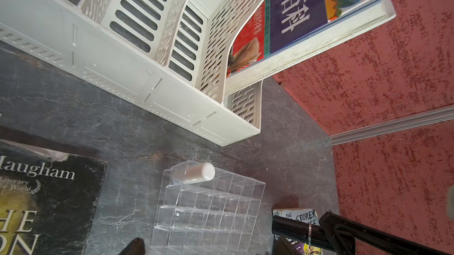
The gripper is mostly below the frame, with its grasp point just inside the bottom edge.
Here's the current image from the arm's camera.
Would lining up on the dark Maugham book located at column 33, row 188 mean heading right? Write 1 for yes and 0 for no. 0
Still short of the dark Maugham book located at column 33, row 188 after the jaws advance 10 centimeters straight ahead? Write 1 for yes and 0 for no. 0
